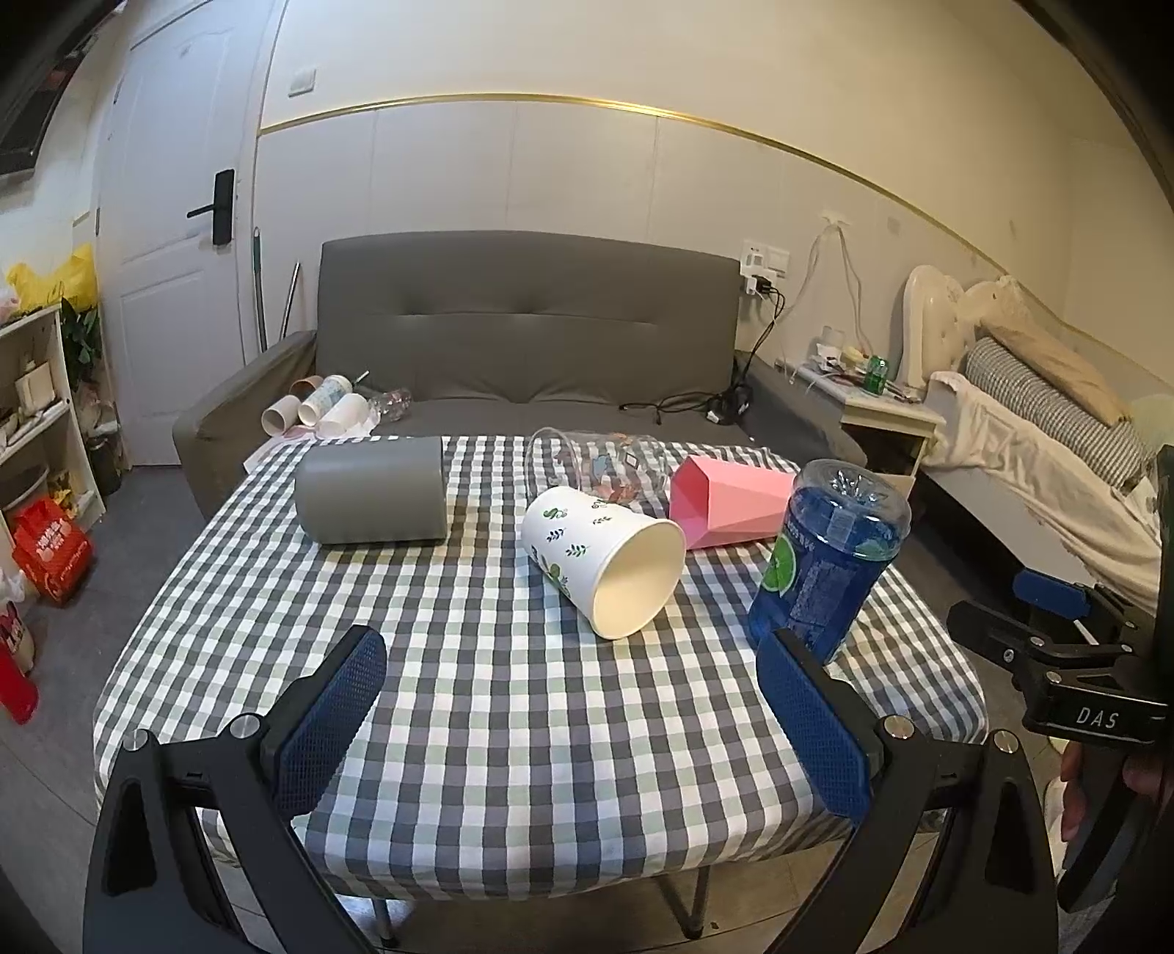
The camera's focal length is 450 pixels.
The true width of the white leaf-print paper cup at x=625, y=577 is 6 centimetres.
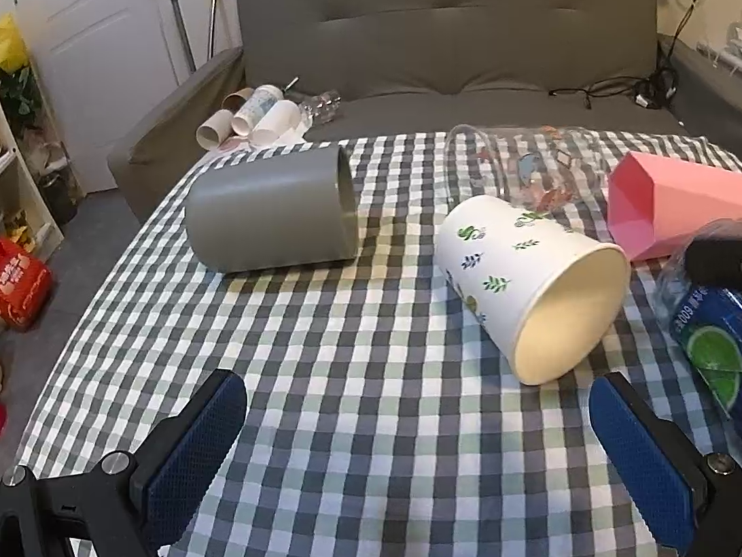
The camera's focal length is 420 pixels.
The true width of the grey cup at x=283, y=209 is 7 centimetres.
